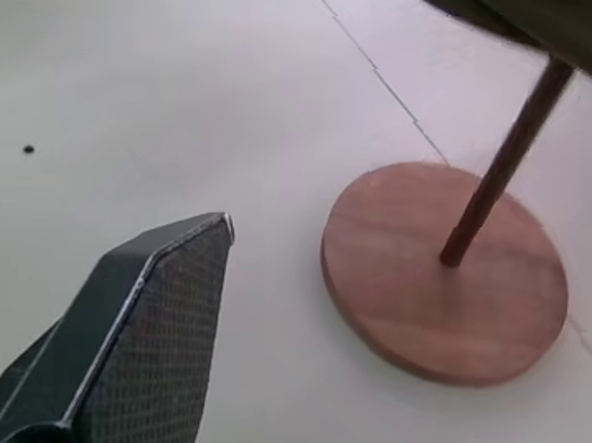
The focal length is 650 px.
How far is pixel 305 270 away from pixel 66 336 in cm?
28.0

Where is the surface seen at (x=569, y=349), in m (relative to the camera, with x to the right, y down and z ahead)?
(0.150, 0.071, 0.346)

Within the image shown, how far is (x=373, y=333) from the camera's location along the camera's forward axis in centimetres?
31.8

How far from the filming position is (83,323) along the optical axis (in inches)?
2.70

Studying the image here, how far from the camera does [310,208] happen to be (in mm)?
373

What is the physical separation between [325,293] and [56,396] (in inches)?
11.01

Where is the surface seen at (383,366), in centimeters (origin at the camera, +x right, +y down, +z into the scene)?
(4.3, 7.1, 31.8)

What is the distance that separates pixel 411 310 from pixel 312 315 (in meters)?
0.05

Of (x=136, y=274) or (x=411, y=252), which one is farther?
(x=411, y=252)

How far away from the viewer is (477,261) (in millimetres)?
362

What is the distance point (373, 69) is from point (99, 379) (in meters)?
0.42

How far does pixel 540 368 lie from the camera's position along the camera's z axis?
33.6cm

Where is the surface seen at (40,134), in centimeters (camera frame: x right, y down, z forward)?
(-13.8, -4.8, 36.6)

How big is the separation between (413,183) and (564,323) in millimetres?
119

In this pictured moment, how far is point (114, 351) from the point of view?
2.59 inches

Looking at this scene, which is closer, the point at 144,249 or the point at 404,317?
the point at 144,249

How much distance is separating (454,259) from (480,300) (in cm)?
2.6

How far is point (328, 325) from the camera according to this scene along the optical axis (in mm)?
326

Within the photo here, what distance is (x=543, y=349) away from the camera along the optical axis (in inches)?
13.13

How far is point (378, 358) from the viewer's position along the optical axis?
32.0cm
